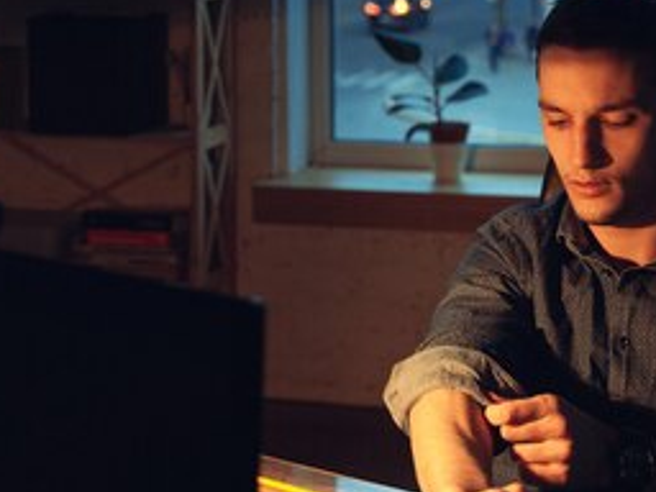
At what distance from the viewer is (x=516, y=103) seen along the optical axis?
16.1 ft

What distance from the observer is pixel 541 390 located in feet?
7.15

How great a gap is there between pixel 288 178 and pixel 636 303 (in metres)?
2.79

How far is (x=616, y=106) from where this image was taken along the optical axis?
2081 mm

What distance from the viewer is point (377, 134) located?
5.03 metres

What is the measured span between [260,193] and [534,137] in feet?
2.38

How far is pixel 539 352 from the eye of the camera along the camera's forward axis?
2.19 meters

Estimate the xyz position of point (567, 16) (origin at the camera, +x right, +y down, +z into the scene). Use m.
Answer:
(0.26, -0.25, 2.09)

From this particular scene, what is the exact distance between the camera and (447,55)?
16.1 feet

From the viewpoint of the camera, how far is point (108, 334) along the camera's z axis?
3.76ft

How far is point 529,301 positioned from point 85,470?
1.12 meters

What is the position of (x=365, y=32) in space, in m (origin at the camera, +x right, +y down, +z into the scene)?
(0.10, -0.57, 4.99)

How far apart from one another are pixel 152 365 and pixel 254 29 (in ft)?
12.2

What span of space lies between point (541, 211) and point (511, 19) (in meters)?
2.68

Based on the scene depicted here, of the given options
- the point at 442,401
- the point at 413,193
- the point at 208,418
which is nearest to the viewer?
the point at 208,418

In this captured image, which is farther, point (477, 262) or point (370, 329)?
point (370, 329)

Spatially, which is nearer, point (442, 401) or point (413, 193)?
point (442, 401)

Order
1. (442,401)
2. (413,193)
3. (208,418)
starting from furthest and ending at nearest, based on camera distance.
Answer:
(413,193) → (442,401) → (208,418)

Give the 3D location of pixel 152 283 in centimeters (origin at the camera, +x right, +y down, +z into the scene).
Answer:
(-11, 2, 112)

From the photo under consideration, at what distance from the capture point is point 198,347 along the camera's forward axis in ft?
3.60

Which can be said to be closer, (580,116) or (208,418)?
(208,418)

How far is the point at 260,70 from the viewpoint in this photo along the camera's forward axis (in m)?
4.82

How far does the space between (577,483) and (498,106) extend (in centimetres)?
316
